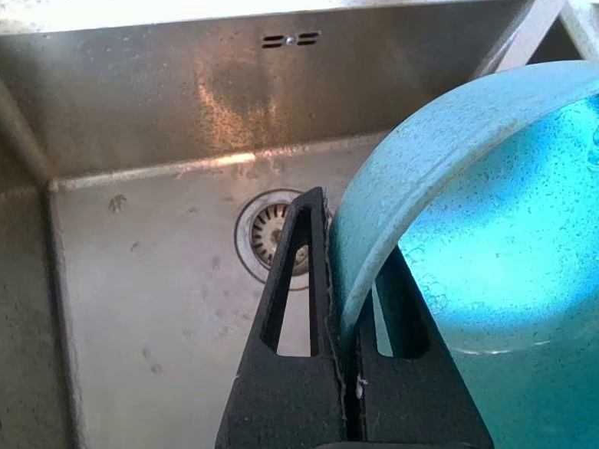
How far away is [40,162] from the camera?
1.531 feet

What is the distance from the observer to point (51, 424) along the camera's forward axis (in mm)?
369

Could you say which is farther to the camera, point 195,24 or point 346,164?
point 346,164

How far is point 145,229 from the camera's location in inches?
20.18

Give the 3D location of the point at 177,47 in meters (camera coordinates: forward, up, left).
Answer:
(0.392, 0.140, 0.097)

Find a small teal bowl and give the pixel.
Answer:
(556, 291)

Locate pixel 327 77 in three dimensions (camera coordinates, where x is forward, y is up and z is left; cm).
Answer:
(48.1, 14.1, -2.6)

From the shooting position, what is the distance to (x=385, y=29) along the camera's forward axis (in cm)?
44.5

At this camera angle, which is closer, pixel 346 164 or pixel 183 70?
pixel 183 70

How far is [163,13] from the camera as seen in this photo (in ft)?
1.19

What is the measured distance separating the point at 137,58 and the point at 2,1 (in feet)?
0.32

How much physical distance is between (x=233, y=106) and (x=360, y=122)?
0.16 m

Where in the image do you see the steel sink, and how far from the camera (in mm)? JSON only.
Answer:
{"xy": [133, 269], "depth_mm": 497}

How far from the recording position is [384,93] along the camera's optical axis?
0.53m

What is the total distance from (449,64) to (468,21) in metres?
0.06

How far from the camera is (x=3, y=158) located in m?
0.39

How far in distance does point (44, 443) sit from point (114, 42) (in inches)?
11.74

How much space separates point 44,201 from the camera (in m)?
0.49
